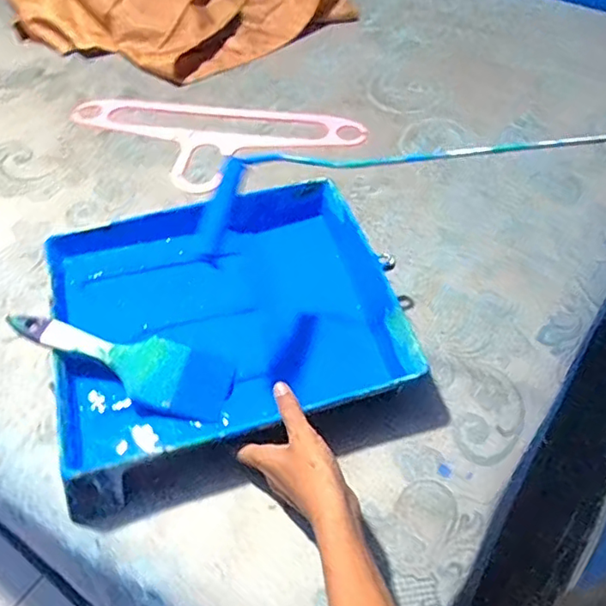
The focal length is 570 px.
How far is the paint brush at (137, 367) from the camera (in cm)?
55.4
